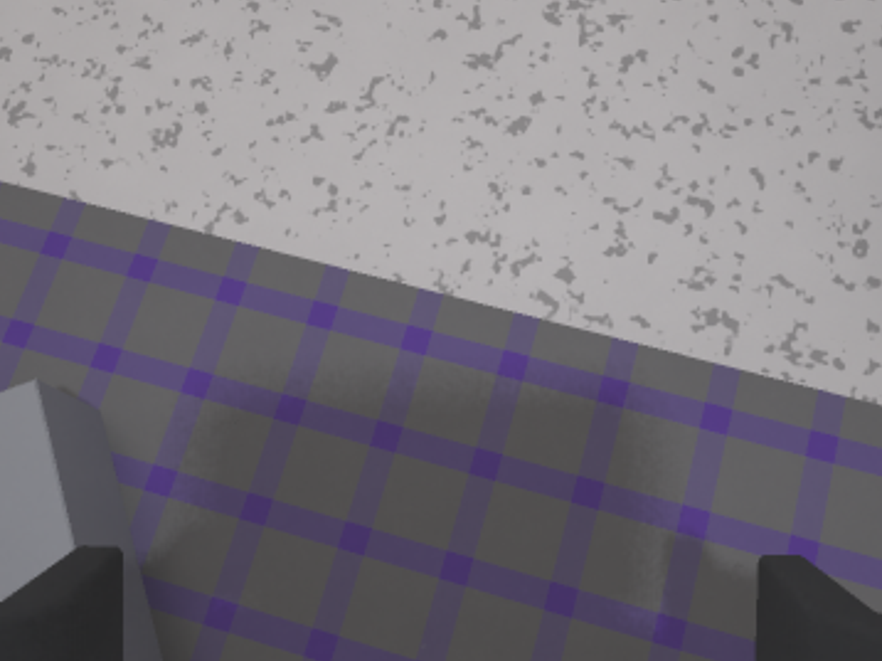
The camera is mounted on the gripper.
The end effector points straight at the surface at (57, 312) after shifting 12.2 centimetres to the left and 3.4 centimetres up.
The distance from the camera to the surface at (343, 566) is 30.1 centimetres.
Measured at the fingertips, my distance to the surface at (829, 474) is 17.3 centimetres.
